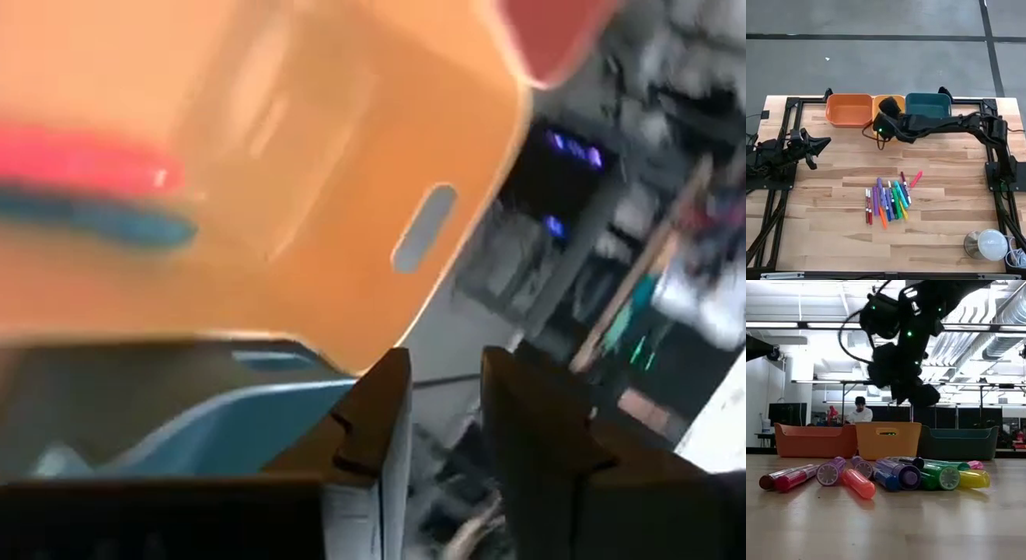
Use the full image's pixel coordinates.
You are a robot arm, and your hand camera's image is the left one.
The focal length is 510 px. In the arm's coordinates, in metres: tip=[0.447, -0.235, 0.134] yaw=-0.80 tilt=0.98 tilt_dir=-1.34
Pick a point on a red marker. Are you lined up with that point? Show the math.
Red marker: at (36, 156)
Spot straight below the gripper: (121, 163)
Error right in the picture ≈ -0.021 m
Error up in the picture ≈ 0.012 m
Picture right, in the arm's axes = (cos(yaw), sin(yaw)) = (cos(-0.80), sin(-0.80)) = (0.697, -0.717)
Picture up, in the arm's axes = (-sin(yaw), cos(yaw)) = (0.717, 0.697)
Move = error right × picture right + error up × picture up = -0.021 × (0.697, -0.717) + 0.012 × (0.717, 0.697) = (-0.006, 0.023) m
Target = tip + move = (0.447, -0.235) + (-0.006, 0.023) = (0.441, -0.212) m
Distance to move = √((-0.006)² + 0.023²) = 0.024 m
Lined up (within 0.02 m)? 0.024 ≥ 0.02, so no
